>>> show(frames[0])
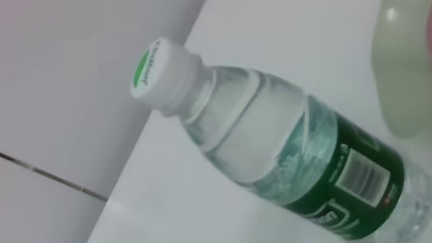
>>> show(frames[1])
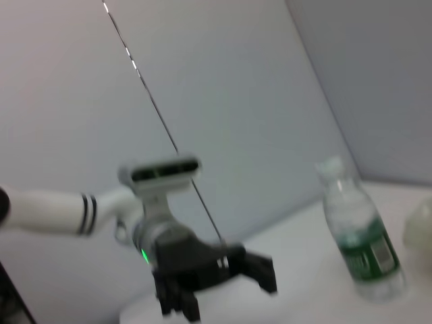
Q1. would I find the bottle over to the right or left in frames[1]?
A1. right

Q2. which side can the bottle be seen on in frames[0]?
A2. right

